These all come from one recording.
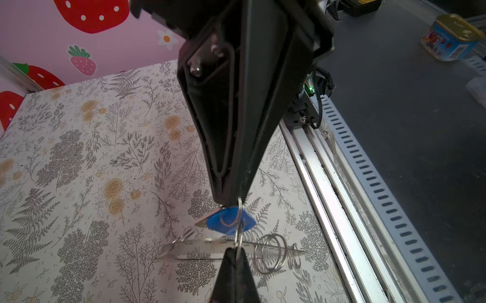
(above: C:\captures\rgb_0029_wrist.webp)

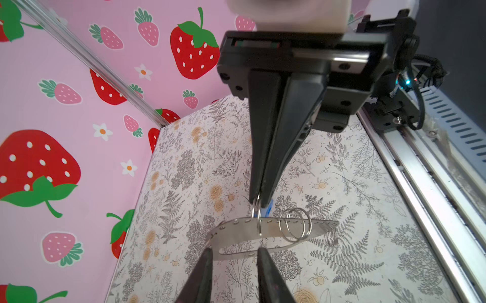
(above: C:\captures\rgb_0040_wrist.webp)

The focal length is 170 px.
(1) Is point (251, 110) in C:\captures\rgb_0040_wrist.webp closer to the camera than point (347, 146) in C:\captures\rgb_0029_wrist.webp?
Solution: yep
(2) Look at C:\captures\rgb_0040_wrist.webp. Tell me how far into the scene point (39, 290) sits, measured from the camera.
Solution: 39.3 cm
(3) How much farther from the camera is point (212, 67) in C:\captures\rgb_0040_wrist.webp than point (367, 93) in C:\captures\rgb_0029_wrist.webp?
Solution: 24.9 cm
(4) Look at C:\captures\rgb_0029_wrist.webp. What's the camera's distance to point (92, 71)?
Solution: 57.6 cm
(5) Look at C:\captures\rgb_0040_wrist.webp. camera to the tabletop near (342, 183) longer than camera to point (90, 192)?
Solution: nope
